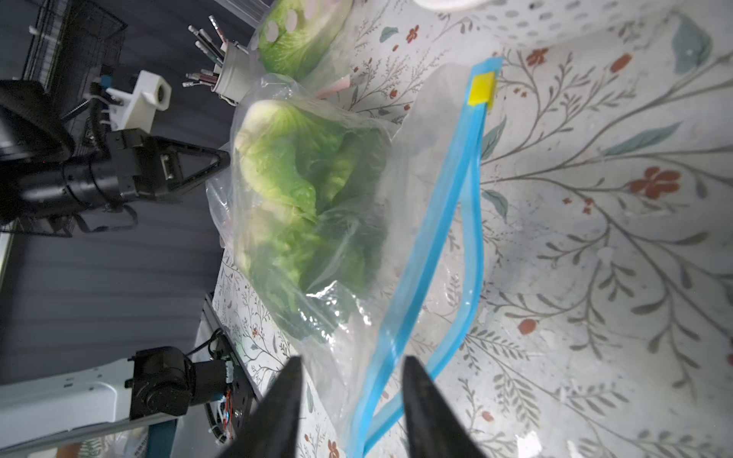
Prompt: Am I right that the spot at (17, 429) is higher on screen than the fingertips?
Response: No

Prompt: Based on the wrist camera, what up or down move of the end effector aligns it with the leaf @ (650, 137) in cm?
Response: 6.6 centimetres up

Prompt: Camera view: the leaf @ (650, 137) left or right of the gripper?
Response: Right

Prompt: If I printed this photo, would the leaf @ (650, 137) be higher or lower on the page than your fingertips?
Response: Higher

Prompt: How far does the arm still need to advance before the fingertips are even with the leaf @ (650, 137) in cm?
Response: About 7.5 centimetres

